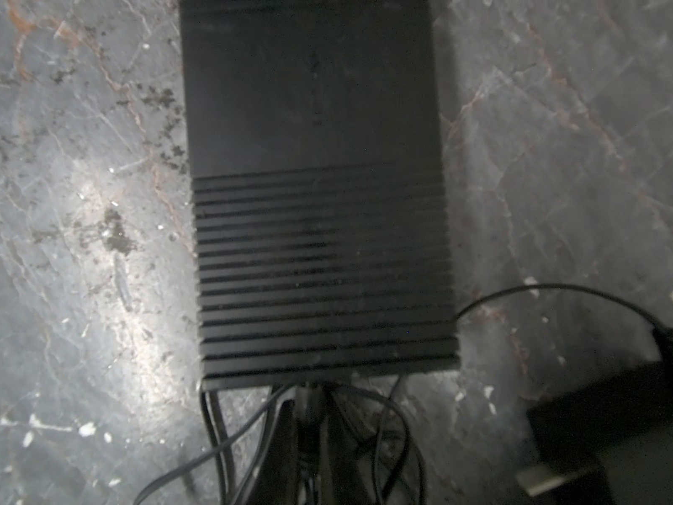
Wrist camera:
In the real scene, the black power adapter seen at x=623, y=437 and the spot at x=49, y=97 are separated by 20.3 cm, point to point.
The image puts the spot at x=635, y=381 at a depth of 10.3 cm.
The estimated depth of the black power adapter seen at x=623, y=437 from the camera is 8.4 cm.
